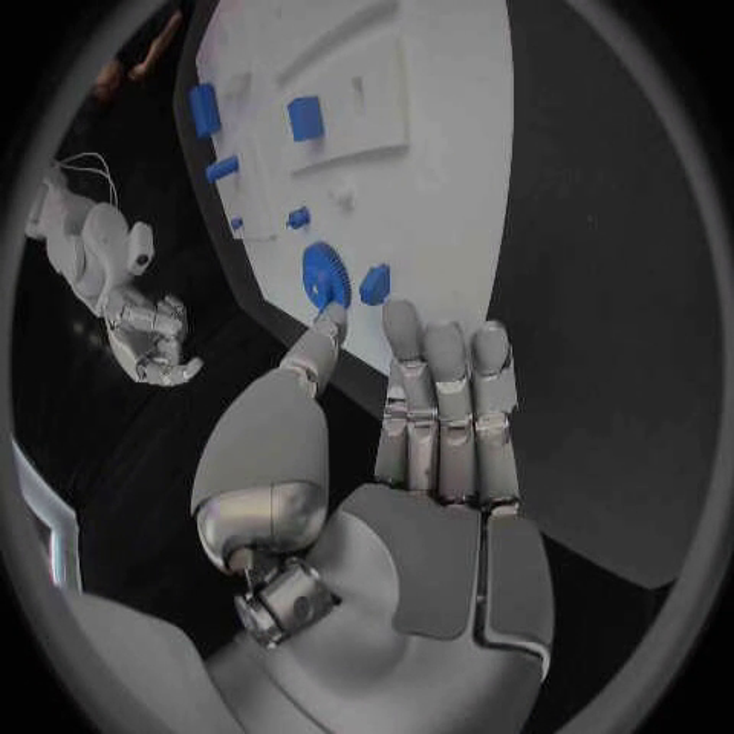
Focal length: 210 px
Depth of the spot at [419, 139] from the viewer?
1. 0.08 meters
2. 0.04 meters
-> 1
Ranking the spot at [516, 269] and the spot at [396, 239] by distance from the camera, which comes out farther?
1. the spot at [516, 269]
2. the spot at [396, 239]
-> 2
Answer this for the image: the spot at [470, 184] closer to the camera than the spot at [276, 178]?
1. Yes
2. No
-> 1
Of the spot at [364, 328] and the spot at [537, 306], which lies nearer to the camera?
1. the spot at [537, 306]
2. the spot at [364, 328]
-> 1
Please estimate how far the spot at [276, 178] lies from the spot at [537, 306].
1. 0.23 meters
2. 0.12 meters
-> 1
